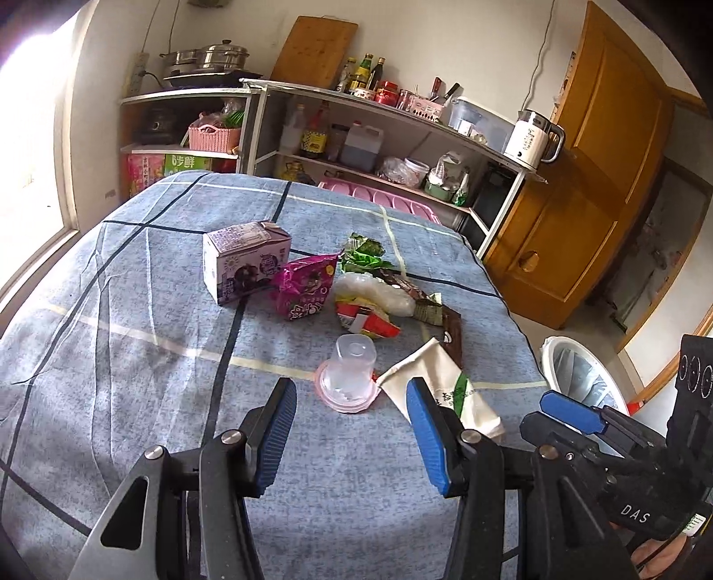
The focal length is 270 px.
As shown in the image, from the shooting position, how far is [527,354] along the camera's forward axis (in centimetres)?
28.3

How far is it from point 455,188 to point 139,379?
1.35 m

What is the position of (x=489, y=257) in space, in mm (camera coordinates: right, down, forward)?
(671, -269, 1212)

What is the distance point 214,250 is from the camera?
0.18 m

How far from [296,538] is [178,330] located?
16.7 centimetres

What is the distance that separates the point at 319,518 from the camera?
0.12 metres

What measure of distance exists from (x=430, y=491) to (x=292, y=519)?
0.09 metres

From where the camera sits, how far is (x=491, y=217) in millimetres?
1102

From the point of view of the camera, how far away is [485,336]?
11.11 inches

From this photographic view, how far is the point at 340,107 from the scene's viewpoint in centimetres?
101.1

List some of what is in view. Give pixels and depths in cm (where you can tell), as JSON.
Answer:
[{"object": "clear plastic cup", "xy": [350, 373]}, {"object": "kettle", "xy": [533, 141], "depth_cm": 68.8}, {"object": "wooden door", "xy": [593, 179]}, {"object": "pink snack bag", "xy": [308, 286], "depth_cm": 19.9}, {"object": "white paper bag", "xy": [441, 388], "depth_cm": 16.3}, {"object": "blue checked table", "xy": [134, 339], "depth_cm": 15.9}]

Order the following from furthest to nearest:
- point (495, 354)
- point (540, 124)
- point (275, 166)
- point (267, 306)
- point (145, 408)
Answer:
point (275, 166) > point (540, 124) > point (495, 354) > point (267, 306) > point (145, 408)

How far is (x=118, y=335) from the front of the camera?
0.15 metres

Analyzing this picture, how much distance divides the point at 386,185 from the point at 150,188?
1.07m

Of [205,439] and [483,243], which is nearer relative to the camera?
[205,439]

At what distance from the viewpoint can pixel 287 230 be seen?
329 mm

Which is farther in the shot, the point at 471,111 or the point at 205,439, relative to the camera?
the point at 471,111

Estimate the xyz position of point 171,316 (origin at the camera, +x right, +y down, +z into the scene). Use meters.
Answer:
(-0.147, 0.004, 0.187)
